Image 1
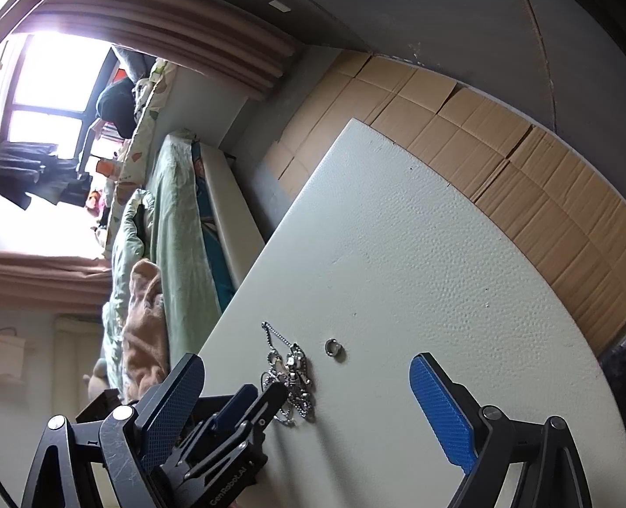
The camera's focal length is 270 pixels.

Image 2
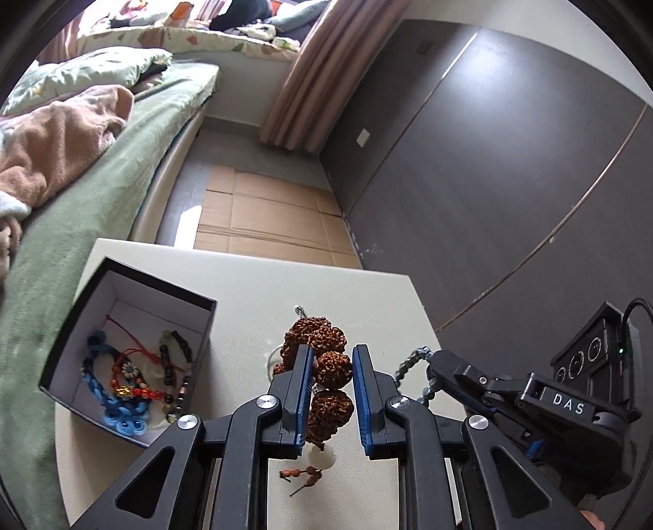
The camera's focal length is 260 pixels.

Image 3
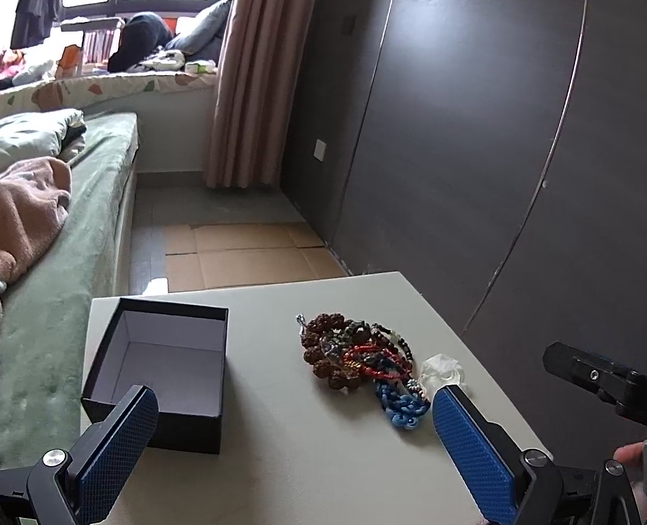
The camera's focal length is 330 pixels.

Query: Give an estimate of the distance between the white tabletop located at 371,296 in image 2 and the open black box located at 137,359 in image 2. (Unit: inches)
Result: 11.0 inches
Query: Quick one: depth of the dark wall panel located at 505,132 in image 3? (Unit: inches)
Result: 25.8 inches
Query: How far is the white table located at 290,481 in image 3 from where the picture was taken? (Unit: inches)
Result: 8.5 inches
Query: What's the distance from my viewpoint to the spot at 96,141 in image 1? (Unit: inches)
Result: 63.8 inches
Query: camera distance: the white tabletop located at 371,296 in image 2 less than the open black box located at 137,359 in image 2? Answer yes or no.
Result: no
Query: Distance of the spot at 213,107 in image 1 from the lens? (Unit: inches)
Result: 53.7 inches
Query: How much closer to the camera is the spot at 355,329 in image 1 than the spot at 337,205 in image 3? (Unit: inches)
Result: 46.5 inches
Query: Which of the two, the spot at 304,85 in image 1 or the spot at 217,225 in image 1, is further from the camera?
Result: the spot at 304,85 in image 1
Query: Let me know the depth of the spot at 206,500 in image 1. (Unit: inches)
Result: 3.8 inches
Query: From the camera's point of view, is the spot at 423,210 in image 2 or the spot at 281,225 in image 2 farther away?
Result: the spot at 281,225 in image 2
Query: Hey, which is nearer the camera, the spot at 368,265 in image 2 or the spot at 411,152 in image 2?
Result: the spot at 411,152 in image 2
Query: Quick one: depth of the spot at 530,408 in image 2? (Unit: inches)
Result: 3.6 inches
